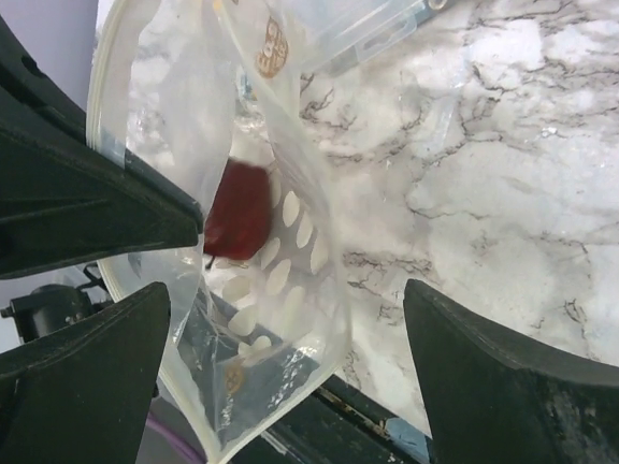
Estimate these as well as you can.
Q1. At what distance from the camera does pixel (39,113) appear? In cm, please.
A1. 13.9

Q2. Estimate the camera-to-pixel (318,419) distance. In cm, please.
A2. 35.3

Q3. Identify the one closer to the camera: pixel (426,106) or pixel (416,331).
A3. pixel (416,331)

